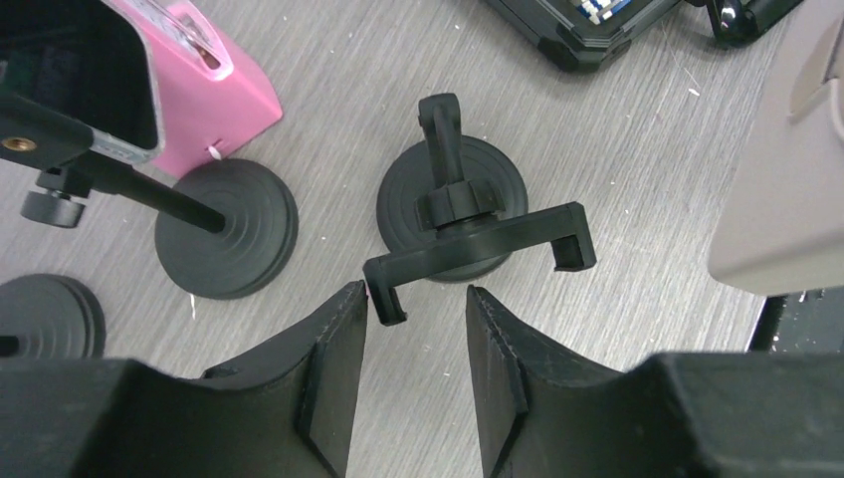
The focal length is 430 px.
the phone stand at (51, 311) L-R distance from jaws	left: 28 cm
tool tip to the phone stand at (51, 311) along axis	9 cm
